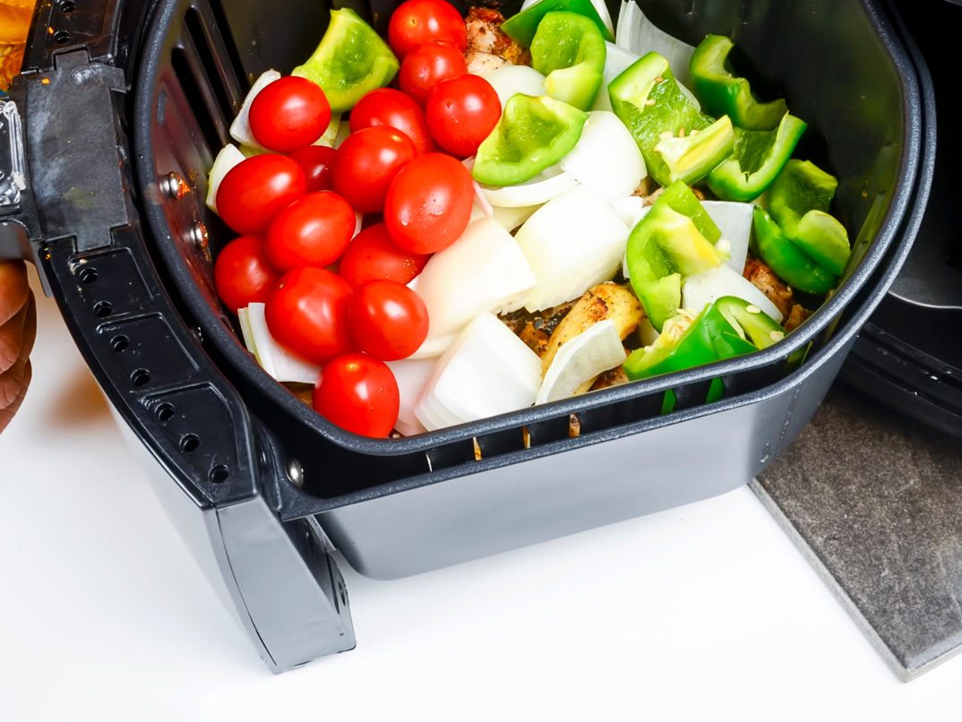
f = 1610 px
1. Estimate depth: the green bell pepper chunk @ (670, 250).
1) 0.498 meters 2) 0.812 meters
1
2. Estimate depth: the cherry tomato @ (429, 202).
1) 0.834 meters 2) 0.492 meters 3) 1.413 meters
2
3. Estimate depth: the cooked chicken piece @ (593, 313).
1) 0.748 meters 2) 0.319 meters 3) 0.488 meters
3
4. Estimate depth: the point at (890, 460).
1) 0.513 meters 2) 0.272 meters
1
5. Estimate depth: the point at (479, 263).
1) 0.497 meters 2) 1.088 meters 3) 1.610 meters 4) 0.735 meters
1
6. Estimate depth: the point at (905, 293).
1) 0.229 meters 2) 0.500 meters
2
